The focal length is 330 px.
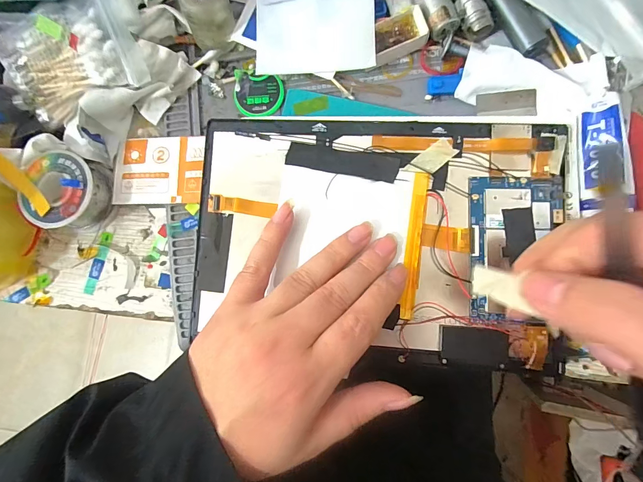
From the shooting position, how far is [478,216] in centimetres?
21.1

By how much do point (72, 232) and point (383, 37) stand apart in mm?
275

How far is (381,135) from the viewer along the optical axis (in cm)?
22.2

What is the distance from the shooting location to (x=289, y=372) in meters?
0.156

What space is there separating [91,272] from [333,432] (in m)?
0.209

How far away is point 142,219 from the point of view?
0.251 meters

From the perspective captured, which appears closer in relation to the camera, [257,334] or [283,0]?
[257,334]

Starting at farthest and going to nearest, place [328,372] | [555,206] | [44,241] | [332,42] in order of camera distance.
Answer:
[44,241] → [332,42] → [555,206] → [328,372]

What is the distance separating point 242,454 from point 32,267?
22.6 centimetres

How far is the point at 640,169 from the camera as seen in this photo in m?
0.207

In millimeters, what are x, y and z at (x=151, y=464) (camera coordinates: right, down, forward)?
(-78, 103, 152)

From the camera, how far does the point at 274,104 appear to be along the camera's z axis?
0.245 m

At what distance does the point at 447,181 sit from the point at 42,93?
0.954 feet

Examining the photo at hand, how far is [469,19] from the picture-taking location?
0.225 m

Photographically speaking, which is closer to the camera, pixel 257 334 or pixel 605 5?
pixel 257 334

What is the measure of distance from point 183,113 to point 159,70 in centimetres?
3.2

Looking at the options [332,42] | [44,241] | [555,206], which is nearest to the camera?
[555,206]

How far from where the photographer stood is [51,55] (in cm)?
22.8

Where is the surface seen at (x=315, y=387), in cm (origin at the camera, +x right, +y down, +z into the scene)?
(-0.3, 7.1, 15.9)

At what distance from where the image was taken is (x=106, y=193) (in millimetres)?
248

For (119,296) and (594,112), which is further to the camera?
(119,296)

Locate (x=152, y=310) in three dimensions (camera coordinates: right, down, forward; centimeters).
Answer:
(-12.4, 5.1, 24.2)

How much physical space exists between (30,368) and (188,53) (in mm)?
1170
